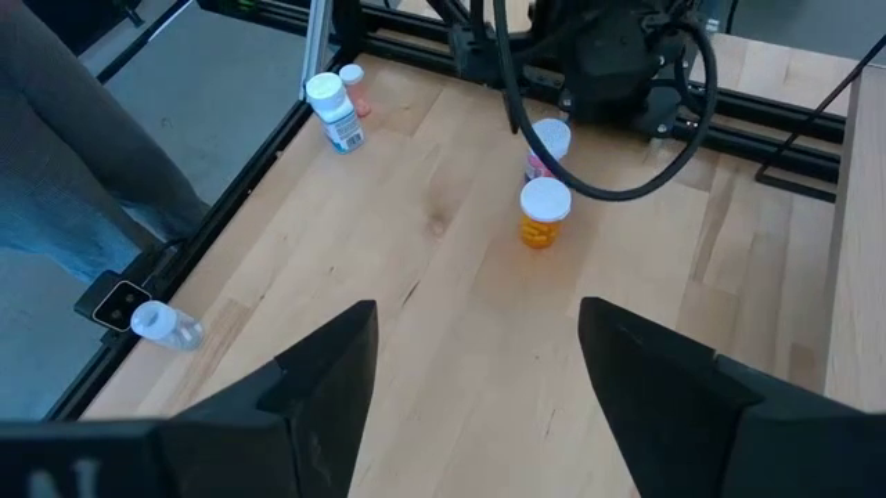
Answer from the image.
How long is it, the white bottle located at x=161, y=324 in mm?
Answer: Around 70 mm
Set the gripper width for the white cap located at x=546, y=195: how wide is it in mm?
Answer: Around 44 mm
Determine the physical width of the white bottle located at x=161, y=324. [mm]
Answer: Around 31 mm
What distance separates the white cap located at x=546, y=195 from the camera in mm?
Answer: Around 405 mm
